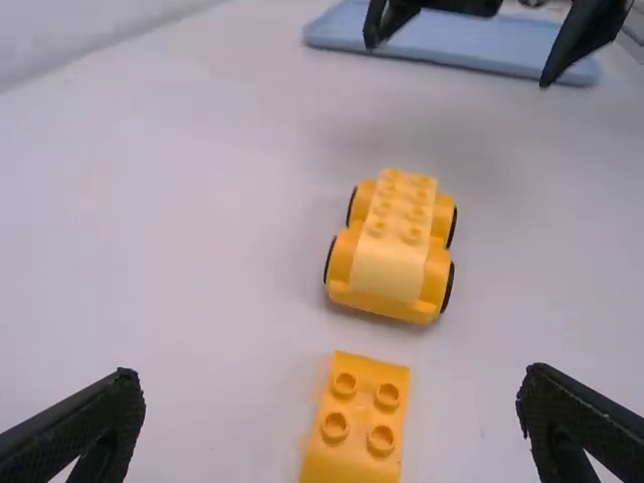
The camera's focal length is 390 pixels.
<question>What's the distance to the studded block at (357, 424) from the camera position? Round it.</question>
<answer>~14cm</answer>
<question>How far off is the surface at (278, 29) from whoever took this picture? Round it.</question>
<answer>~57cm</answer>
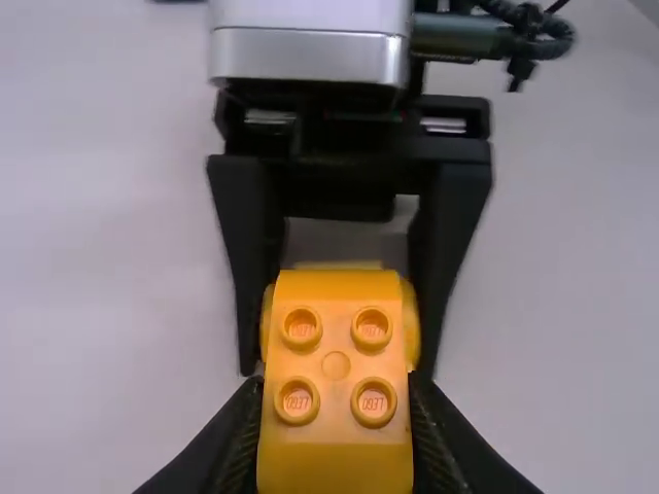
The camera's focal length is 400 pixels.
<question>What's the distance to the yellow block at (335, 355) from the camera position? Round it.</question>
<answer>~9cm</answer>
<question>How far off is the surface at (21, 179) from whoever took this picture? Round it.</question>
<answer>~23cm</answer>
